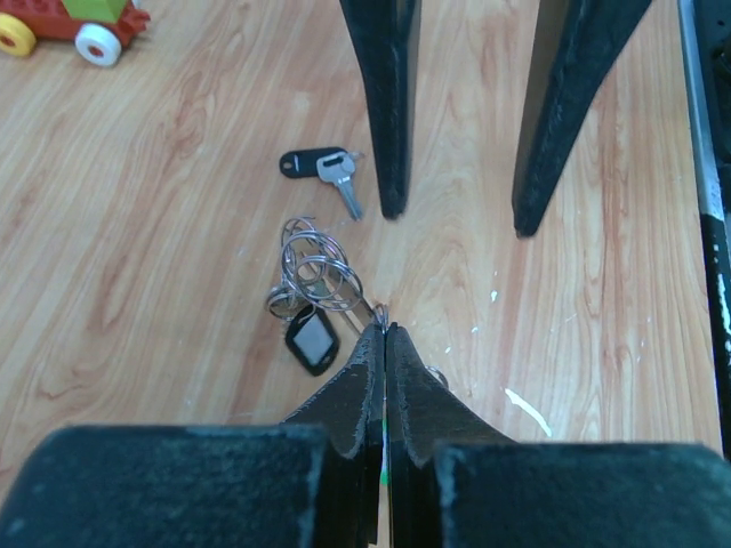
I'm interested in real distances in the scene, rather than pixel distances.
The direct distance between the spot at pixel (671,24) and the spot at pixel (385,337) works out to 45.7 cm.
In camera coordinates, the spot at pixel (655,85) has a depth of 38.6 cm.
Relative to the camera, the spot at pixel (7,75) sits at a depth of 37.5 cm.
In camera coordinates, the spot at pixel (111,422) has a depth of 26.7 cm.
Seen from the camera, the spot at pixel (189,67) lies at a depth of 38.3 cm.
